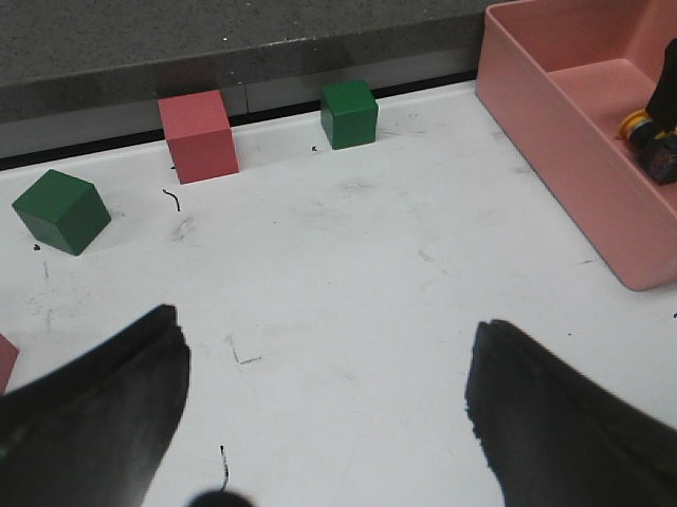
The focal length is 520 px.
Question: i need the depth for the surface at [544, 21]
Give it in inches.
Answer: 22.4 inches

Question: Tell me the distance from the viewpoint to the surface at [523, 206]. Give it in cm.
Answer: 50.3 centimetres

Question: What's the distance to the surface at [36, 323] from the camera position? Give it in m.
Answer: 0.416 metres

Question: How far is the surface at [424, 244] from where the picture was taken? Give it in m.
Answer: 0.474 metres

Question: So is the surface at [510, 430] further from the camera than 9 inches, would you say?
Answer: No

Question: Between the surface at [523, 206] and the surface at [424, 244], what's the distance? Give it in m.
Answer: 0.109 metres

